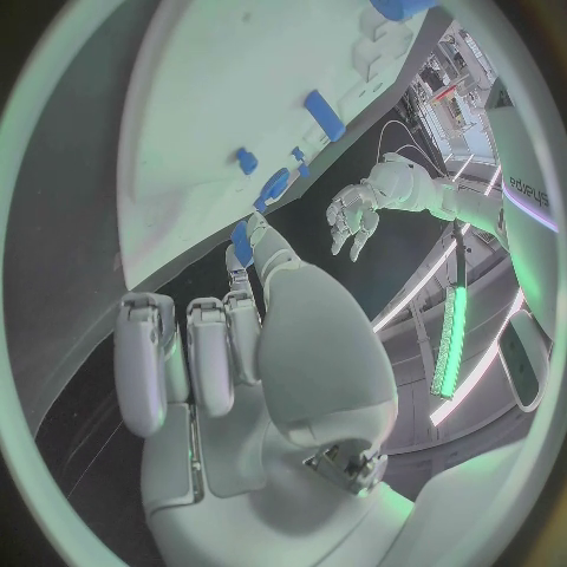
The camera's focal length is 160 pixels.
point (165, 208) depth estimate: 10 centimetres
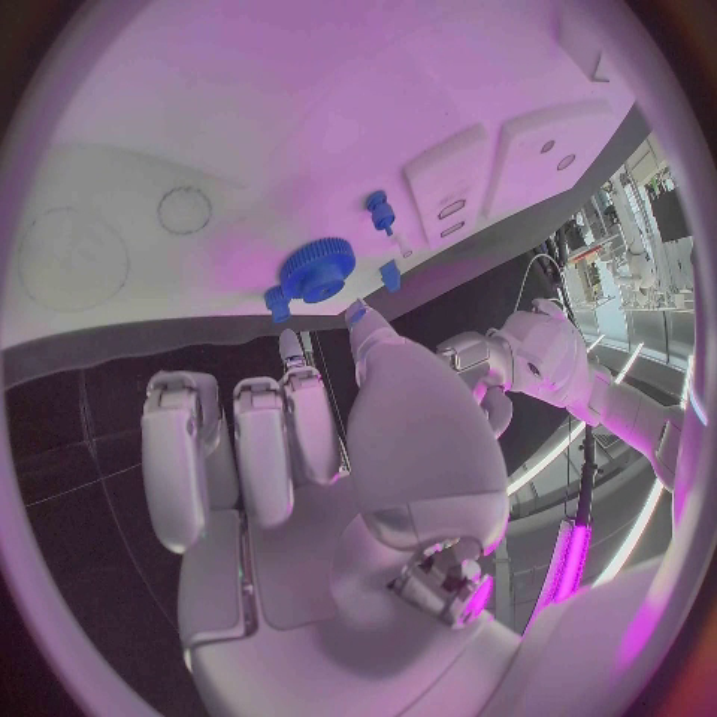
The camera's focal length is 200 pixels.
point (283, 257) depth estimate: 13 centimetres
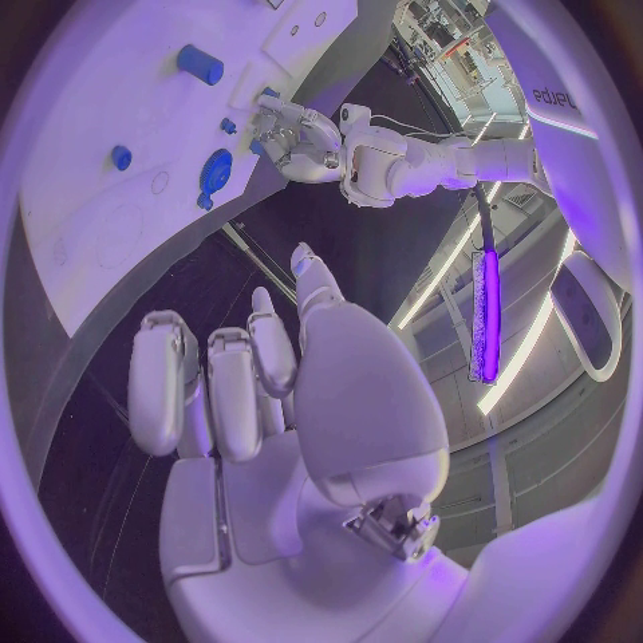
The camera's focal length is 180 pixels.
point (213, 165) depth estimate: 19 centimetres
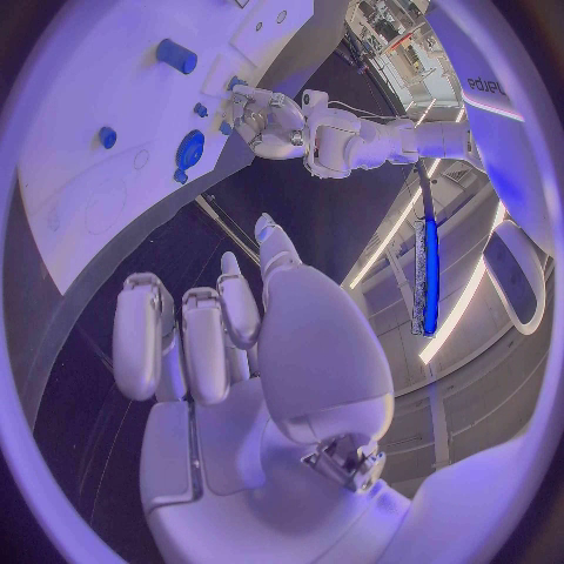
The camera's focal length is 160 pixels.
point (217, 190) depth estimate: 96 centimetres
